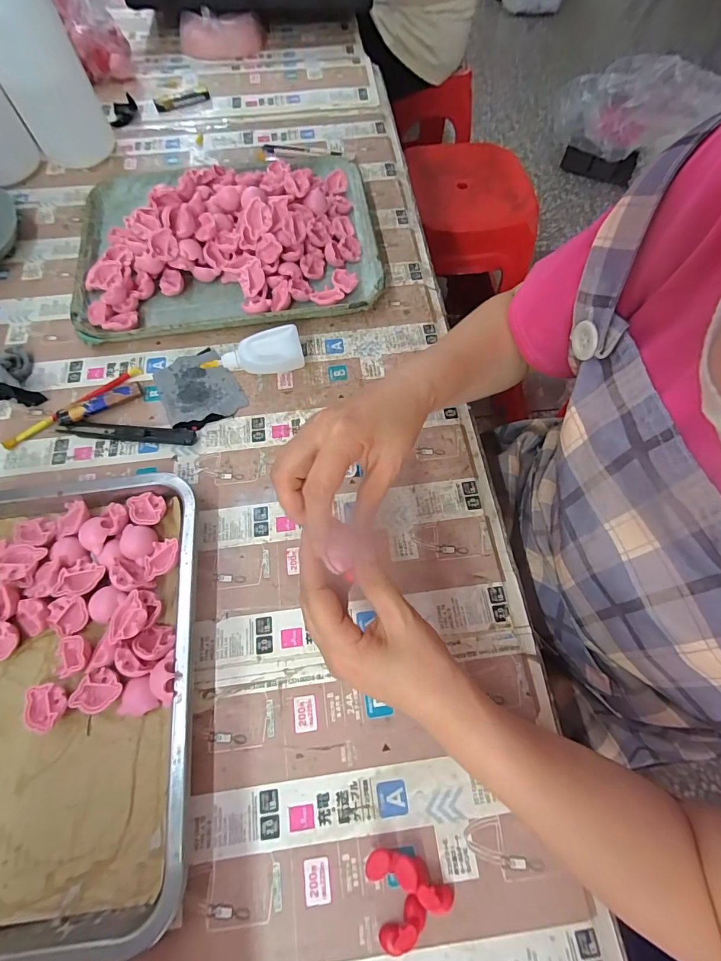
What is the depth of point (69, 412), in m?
0.414
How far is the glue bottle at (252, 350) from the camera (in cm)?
43.2
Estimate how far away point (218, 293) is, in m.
0.455
